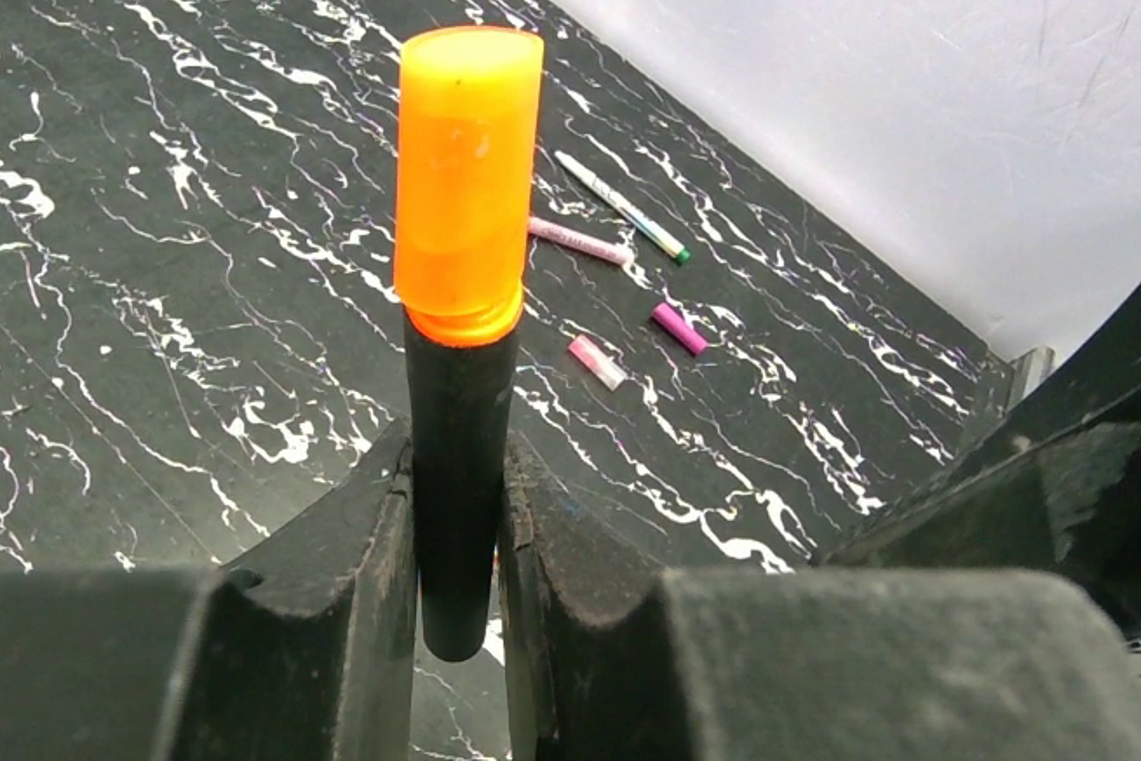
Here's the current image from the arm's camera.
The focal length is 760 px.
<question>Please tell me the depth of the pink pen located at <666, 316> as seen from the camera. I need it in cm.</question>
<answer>It's about 51.1 centimetres away.</answer>
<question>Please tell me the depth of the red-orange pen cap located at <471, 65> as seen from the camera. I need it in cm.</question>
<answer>It's about 8.0 centimetres away.</answer>
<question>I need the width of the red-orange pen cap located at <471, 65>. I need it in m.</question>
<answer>I'd put it at 0.016 metres.</answer>
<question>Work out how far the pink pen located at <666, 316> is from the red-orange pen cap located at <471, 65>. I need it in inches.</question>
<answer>About 17.7 inches, straight-line.</answer>
